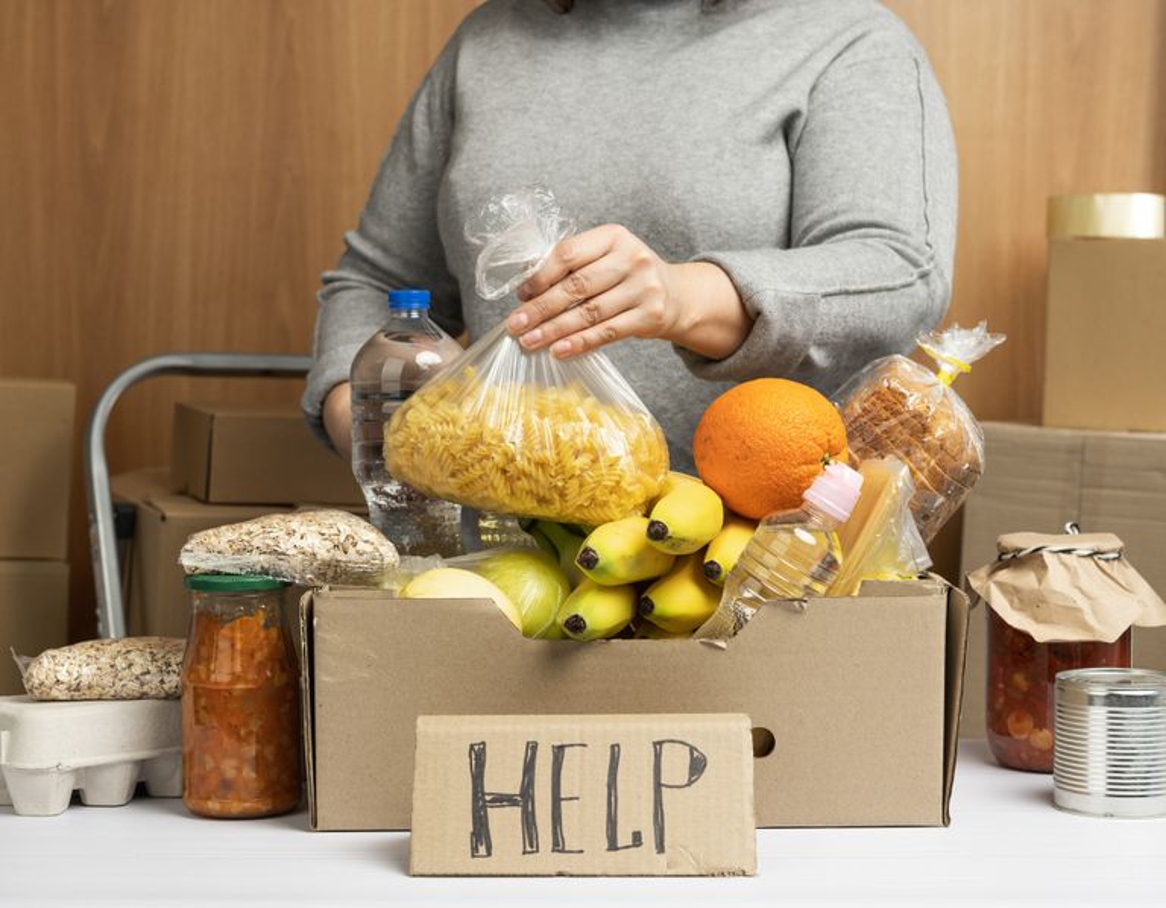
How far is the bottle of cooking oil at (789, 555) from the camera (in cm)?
150.6
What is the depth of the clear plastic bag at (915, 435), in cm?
161.6
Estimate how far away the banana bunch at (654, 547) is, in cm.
152.9
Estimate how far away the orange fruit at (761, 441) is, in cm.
153.3
